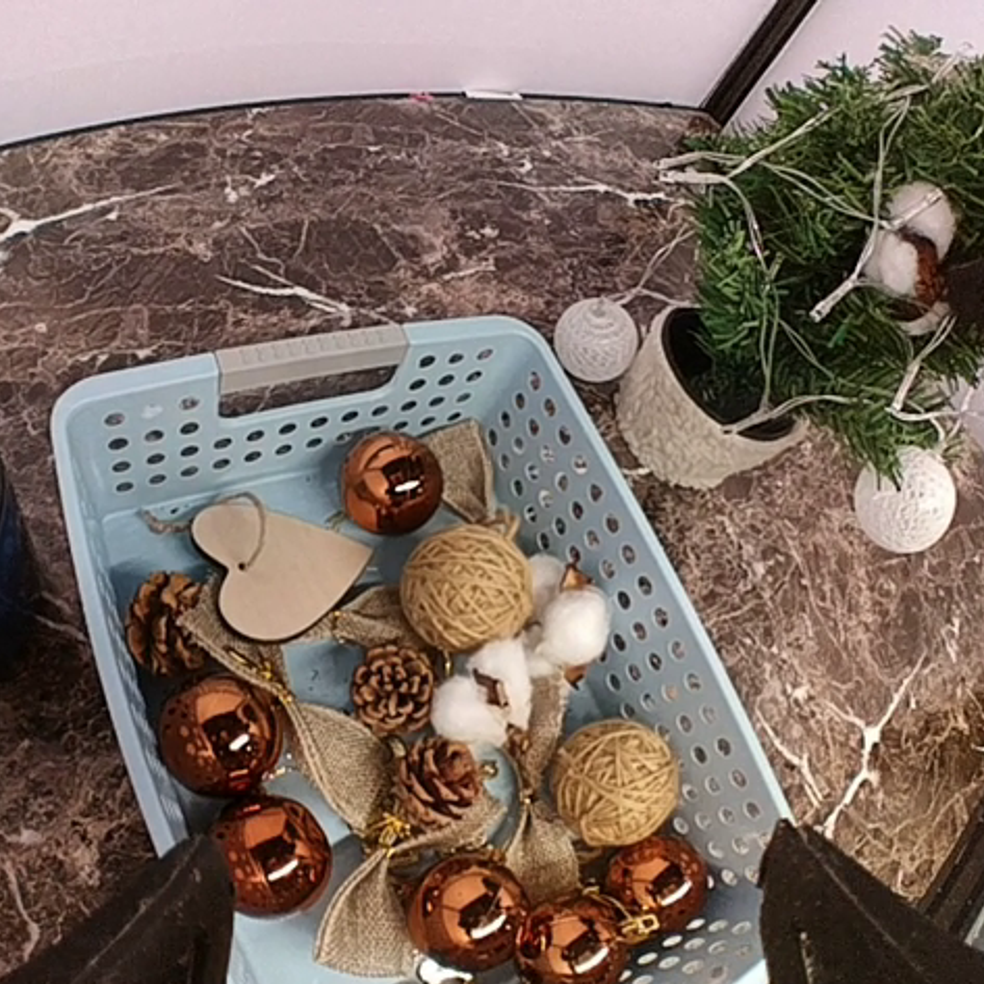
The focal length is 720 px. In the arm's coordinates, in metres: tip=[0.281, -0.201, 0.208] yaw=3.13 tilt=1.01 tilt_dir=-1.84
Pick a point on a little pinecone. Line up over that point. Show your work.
Little pinecone: at (396, 677)
Where the gripper would land: (321, 881)
Gap right in the image ≈ 0.024 m
Gap up in the image ≈ 0.080 m
Image right, in the arm's axes = (cos(yaw), sin(yaw)) = (cos(3.13), sin(3.13)) = (-1.000, 0.012)
Image up, in the arm's axes = (-sin(yaw), cos(yaw)) = (-0.012, -1.000)
Move = gap right × image right + gap up × image up = 0.024 × (-1.000, 0.012) + 0.080 × (-0.012, -1.000) = (-0.025, -0.080) m
Goal = tip + move = (0.281, -0.201) + (-0.025, -0.080) = (0.256, -0.281) m
Distance to move = √((-0.025)² + (-0.080)²) = 0.084 m
Already lined up (within 0.02 m)? 0.084 ≥ 0.02, so no
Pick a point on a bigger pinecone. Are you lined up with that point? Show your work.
Bigger pinecone: at (437, 770)
Where the gripper would land: (321, 881)
Gap right in the image ≈ 0.040 m
Gap up in the image ≈ 0.044 m
Image right, in the arm's axes = (cos(yaw), sin(yaw)) = (cos(3.13), sin(3.13)) = (-1.000, 0.012)
Image up, in the arm's axes = (-sin(yaw), cos(yaw)) = (-0.012, -1.000)
Move = gap right × image right + gap up × image up = 0.040 × (-1.000, 0.012) + 0.044 × (-0.012, -1.000) = (-0.041, -0.044) m
Goal = tip + move = (0.281, -0.201) + (-0.041, -0.044) = (0.240, -0.245) m
Distance to move = √((-0.041)² + (-0.044)²) = 0.060 m
Lined up (within 0.02 m)? 0.060 ≥ 0.02, so no
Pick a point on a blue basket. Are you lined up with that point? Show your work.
Blue basket: at (146, 437)
Where the gripper would land: (321, 881)
Gap right in the image ≈ -0.087 m
Gap up in the image ≈ 0.153 m
Image right, in the arm's axes = (cos(yaw), sin(yaw)) = (cos(3.13), sin(3.13)) = (-1.000, 0.012)
Image up, in the arm's axes = (-sin(yaw), cos(yaw)) = (-0.012, -1.000)
Move = gap right × image right + gap up × image up = -0.087 × (-1.000, 0.012) + 0.153 × (-0.012, -1.000) = (0.085, -0.154) m
Goal = tip + move = (0.281, -0.201) + (0.085, -0.154) = (0.366, -0.355) m
Distance to move = √(0.085² + (-0.154)²) = 0.176 m
Lined up (within 0.02 m)? 0.176 ≥ 0.02, so no
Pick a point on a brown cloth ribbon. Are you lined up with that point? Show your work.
Brown cloth ribbon: at (537, 853)
Where the gripper would land: (321, 881)
Gap right in the image ≈ 0.095 m
Gap up in the image ≈ 0.014 m
Image right, in the arm's axes = (cos(yaw), sin(yaw)) = (cos(3.13), sin(3.13)) = (-1.000, 0.012)
Image up, in the arm's axes = (-sin(yaw), cos(yaw)) = (-0.012, -1.000)
Move = gap right × image right + gap up × image up = 0.095 × (-1.000, 0.012) + 0.014 × (-0.012, -1.000) = (-0.095, -0.013) m
Goal = tip + move = (0.281, -0.201) + (-0.095, -0.013) = (0.186, -0.214) m
Distance to move = √((-0.095)² + (-0.013)²) = 0.096 m
Lined up (within 0.02 m)? 0.096 ≥ 0.02, so no
